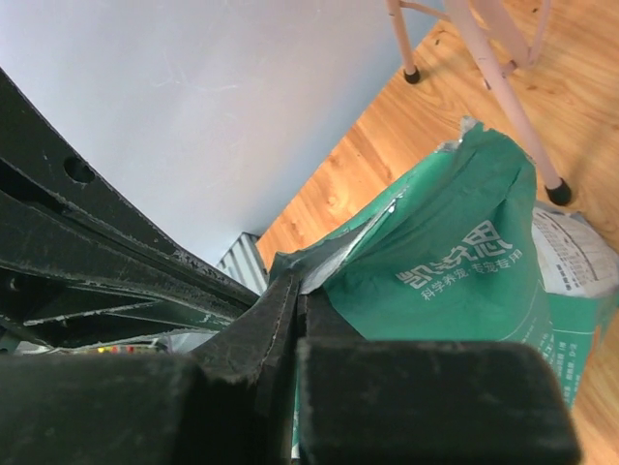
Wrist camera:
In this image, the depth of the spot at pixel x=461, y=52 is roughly 509 millimetres.
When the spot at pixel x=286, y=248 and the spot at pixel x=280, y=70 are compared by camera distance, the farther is the spot at pixel x=286, y=248.
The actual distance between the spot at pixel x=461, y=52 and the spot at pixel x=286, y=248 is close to 370 millimetres.
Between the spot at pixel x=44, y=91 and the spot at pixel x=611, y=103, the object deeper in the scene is the spot at pixel x=44, y=91.
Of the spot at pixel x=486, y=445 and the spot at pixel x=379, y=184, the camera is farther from the spot at pixel x=379, y=184.
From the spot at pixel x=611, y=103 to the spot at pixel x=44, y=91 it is 579 millimetres.
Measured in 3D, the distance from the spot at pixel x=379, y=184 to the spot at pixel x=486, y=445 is 542 millimetres.
